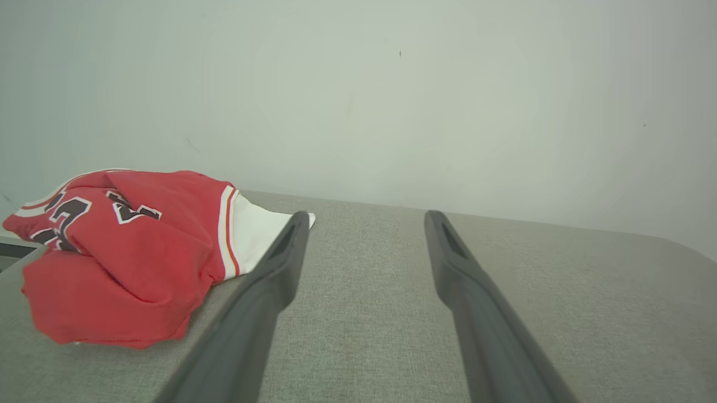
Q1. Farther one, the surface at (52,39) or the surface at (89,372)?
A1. The surface at (52,39)

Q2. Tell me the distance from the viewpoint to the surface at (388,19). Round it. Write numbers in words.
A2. Fifty-four centimetres

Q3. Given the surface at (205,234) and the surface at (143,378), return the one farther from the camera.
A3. The surface at (205,234)

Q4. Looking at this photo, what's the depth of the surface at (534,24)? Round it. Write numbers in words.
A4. Fifty-four centimetres

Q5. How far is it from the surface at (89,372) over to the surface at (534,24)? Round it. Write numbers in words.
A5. Seventy-eight centimetres

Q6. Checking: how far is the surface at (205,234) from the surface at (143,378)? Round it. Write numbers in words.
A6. Thirteen centimetres

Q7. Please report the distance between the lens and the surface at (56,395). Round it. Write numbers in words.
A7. Eighteen centimetres

